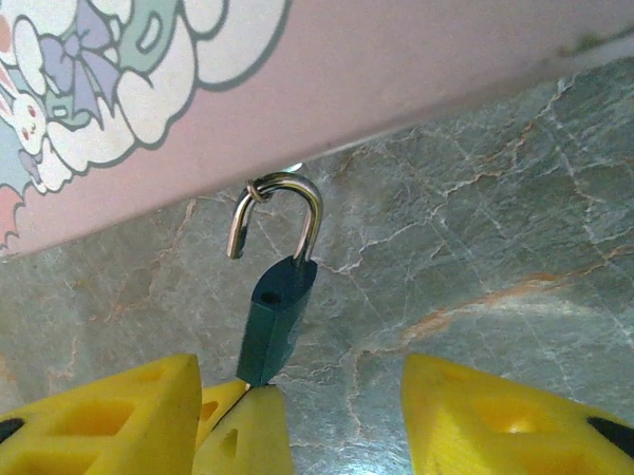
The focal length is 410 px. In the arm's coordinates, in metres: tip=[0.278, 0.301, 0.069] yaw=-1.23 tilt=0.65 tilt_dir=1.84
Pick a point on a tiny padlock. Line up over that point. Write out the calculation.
Tiny padlock: pixel (280, 296)
Spot straight below the gripper: (398, 278)
Error right in the picture ≈ -0.013 m
Error up in the picture ≈ 0.012 m (measured in the arm's xy plane; from this camera angle, the point appears below the landing spot)
Picture right, in the arm's axes = (cos(yaw), sin(yaw)) = (cos(-1.23), sin(-1.23)) = (0.334, -0.942)
Picture up, in the arm's axes = (-sin(yaw), cos(yaw)) = (0.942, 0.334)
Move = error right × picture right + error up × picture up = -0.013 × (0.334, -0.942) + 0.012 × (0.942, 0.334) = (0.007, 0.016) m
Target = tip + move = (0.278, 0.301) + (0.007, 0.016) = (0.285, 0.317) m
Distance to move = √(0.007² + 0.016²) = 0.017 m
Lined up before moving (within 0.02 m)? 0.017 < 0.02, so yes
